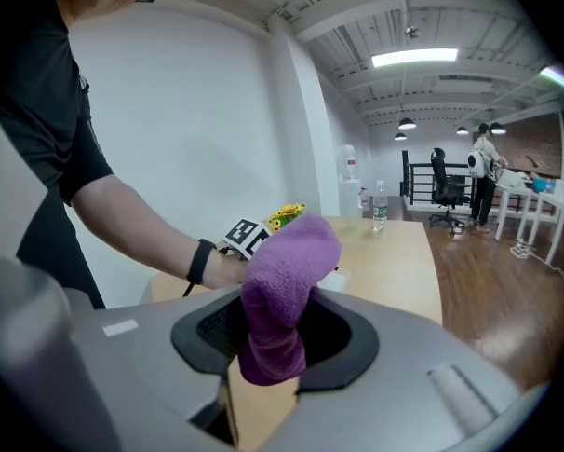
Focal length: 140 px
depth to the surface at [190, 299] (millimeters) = 71
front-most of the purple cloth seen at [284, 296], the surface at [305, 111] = purple cloth seen at [284, 296]
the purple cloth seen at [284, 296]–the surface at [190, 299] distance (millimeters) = 57
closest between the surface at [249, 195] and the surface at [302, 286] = surface at [302, 286]
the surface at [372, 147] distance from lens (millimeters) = 4446
